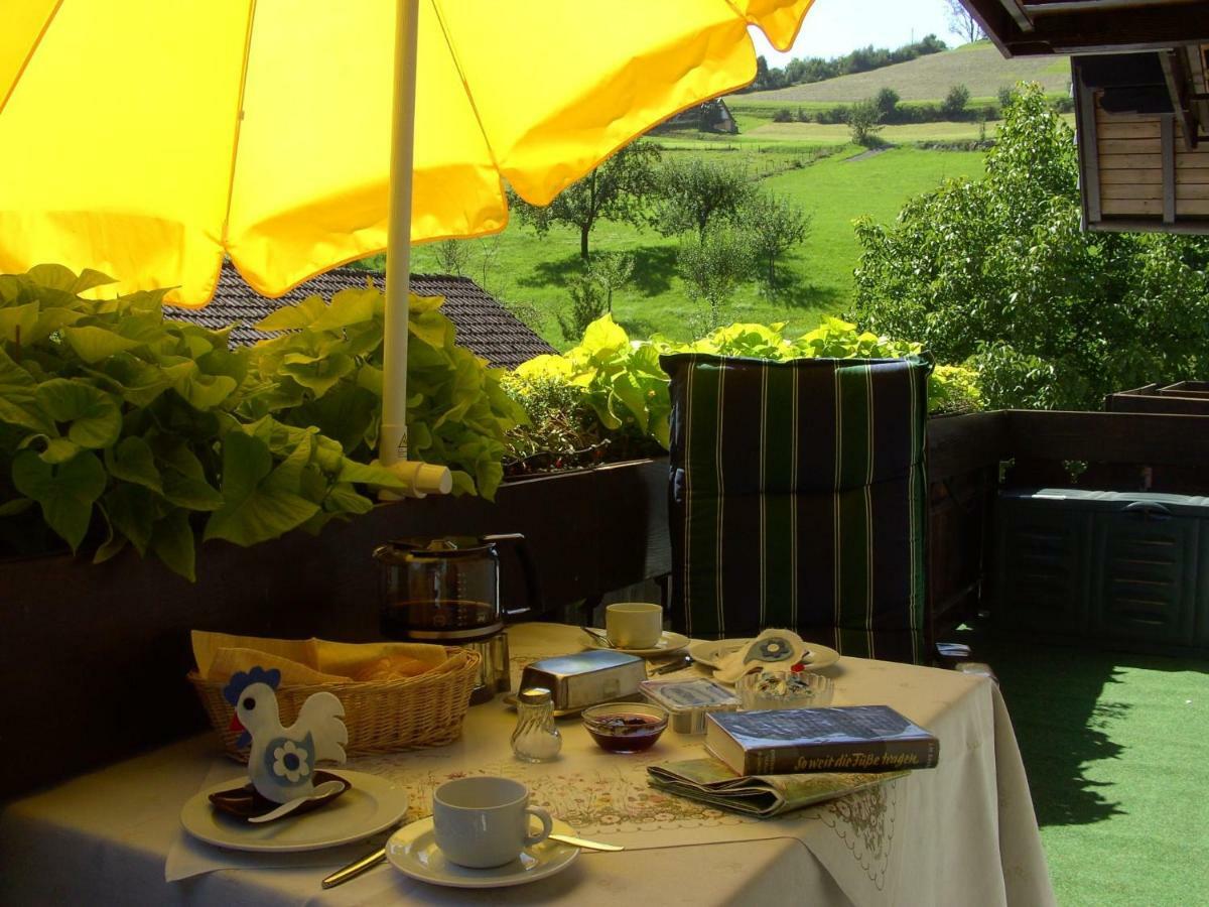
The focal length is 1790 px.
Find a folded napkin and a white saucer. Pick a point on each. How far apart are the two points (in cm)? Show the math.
Folded napkin: at (301, 657), depth: about 180.5 cm
White saucer: at (306, 827), depth: about 151.4 cm
Gap across the image: about 12.3 cm
Depth gap = 180.5 - 151.4 = 29.1 cm
Total distance = sqrt(gap across the image^2 + depth gap^2) = sqrt(12.3^2 + 29.1^2) = 31.6 cm
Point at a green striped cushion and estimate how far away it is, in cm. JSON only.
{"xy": [799, 501], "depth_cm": 301.8}
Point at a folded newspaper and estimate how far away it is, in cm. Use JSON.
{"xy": [758, 787], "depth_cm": 158.6}
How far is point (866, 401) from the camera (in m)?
3.00
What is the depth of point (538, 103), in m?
2.23
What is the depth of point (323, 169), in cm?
229.8
